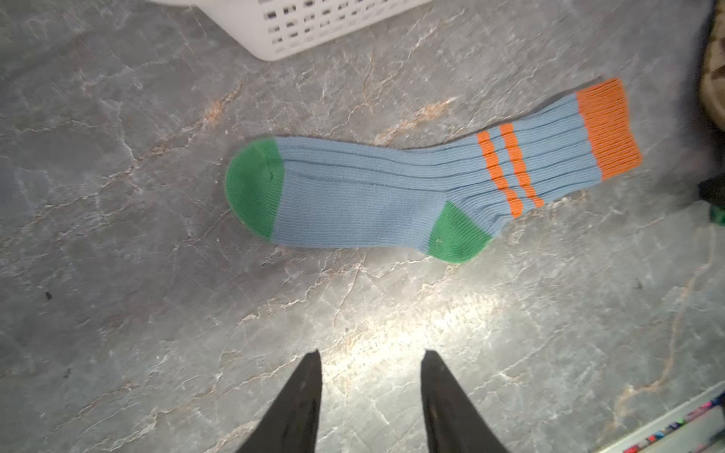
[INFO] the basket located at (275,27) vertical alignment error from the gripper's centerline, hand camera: up 5 in
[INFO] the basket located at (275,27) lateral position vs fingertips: left 2 in
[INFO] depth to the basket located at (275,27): 6 in
